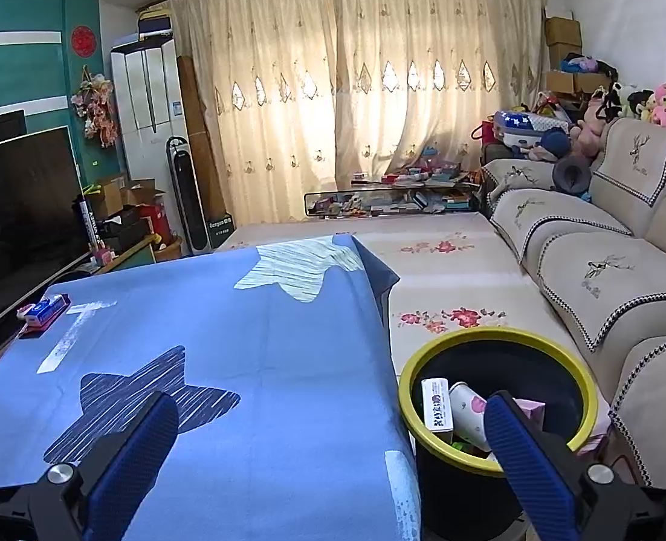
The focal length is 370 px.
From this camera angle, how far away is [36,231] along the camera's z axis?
62.59 inches

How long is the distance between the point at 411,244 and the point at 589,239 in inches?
40.98

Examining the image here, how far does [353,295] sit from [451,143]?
2.639 meters

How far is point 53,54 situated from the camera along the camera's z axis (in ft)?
5.533

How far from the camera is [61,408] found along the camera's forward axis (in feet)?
1.078

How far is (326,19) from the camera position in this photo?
2441 mm

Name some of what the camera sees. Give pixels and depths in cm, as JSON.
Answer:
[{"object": "table", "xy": [225, 502], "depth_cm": 23.3}, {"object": "bin", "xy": [503, 341], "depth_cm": 45.6}]

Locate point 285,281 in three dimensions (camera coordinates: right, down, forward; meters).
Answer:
(-0.072, 0.017, 0.562)

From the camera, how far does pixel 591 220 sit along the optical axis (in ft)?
4.607

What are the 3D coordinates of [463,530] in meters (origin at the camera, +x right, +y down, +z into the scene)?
(0.179, 0.347, 0.388)

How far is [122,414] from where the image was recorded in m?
0.323

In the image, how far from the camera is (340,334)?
0.428 meters

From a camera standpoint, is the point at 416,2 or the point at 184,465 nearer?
the point at 184,465

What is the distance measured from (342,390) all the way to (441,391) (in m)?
0.123

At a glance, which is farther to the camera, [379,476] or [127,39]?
[127,39]

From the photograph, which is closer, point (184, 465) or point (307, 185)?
point (184, 465)

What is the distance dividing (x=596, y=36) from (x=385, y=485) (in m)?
2.996

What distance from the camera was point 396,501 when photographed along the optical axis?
22.5 centimetres
